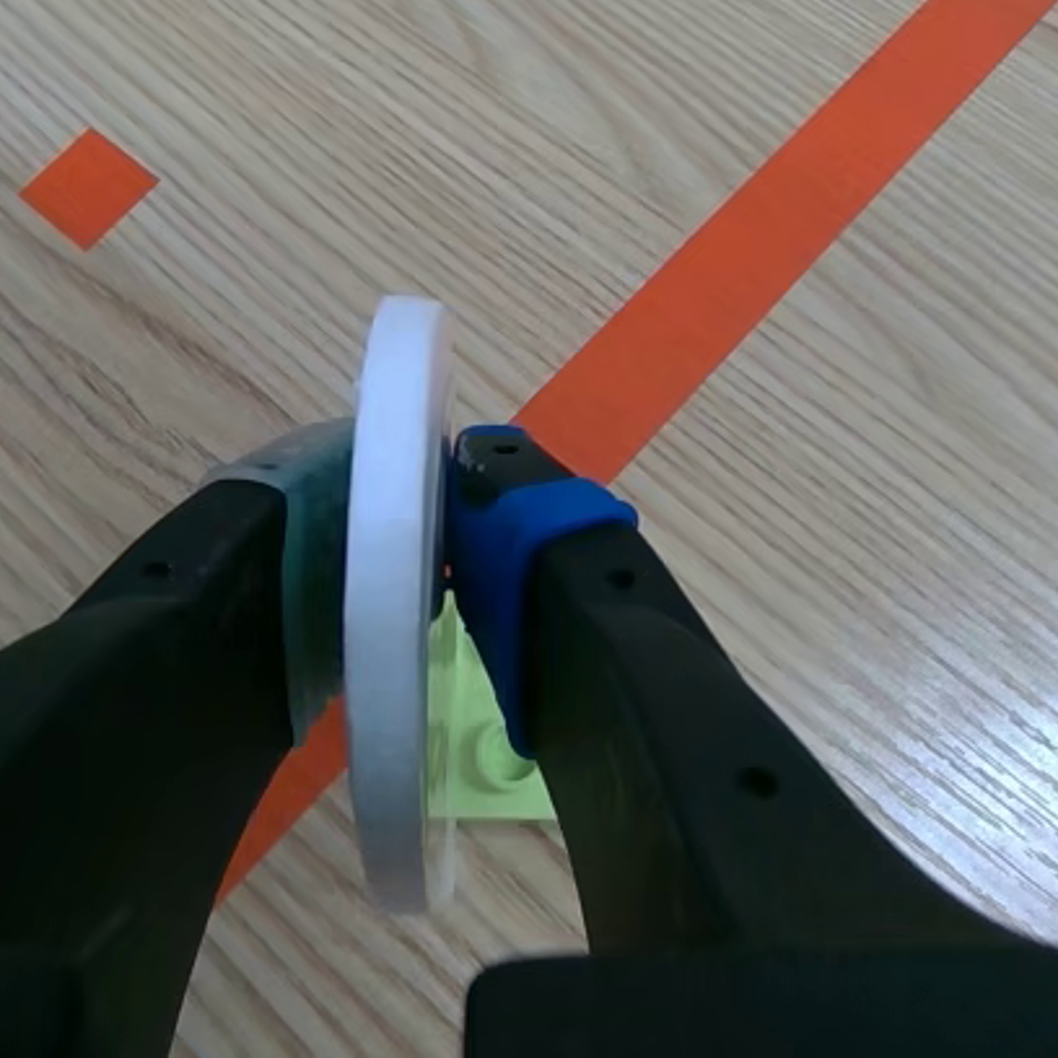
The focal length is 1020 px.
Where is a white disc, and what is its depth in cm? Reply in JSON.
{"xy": [398, 488], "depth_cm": 9.1}
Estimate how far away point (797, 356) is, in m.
0.18
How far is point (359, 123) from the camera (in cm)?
19.7
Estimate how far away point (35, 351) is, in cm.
17.9
